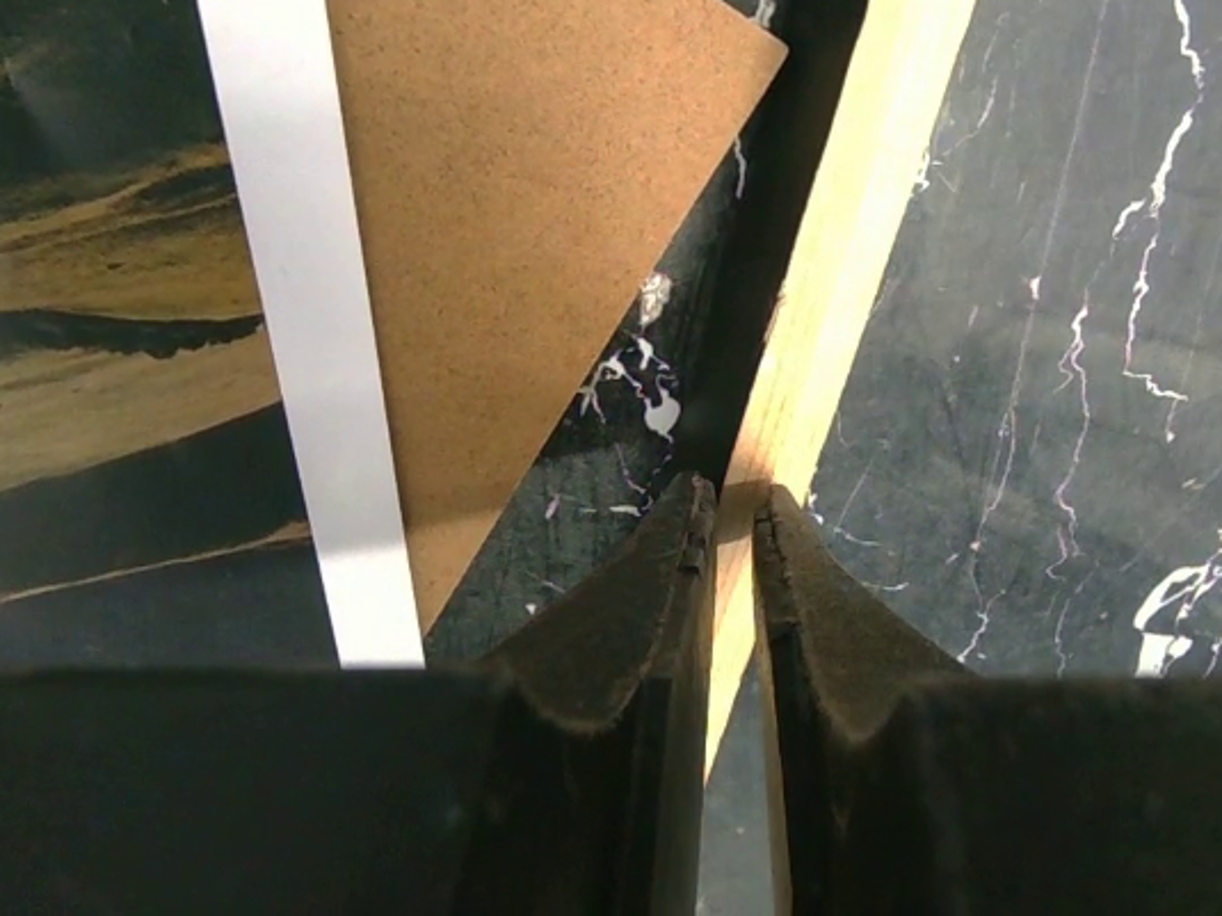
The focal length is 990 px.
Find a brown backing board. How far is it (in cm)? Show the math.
Position in the image: (553, 76)
Opposite edges: (359, 223), (711, 171)
Size in the image = √((711 - 359)² + (223 - 171)²) = 356 px
Real size ≈ 4.6 cm
Distance = focal length × real size / size in the image = 990 × 4.6 / 356 = 12.8 cm
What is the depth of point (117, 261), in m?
0.114
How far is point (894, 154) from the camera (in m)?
0.137
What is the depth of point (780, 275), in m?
0.142
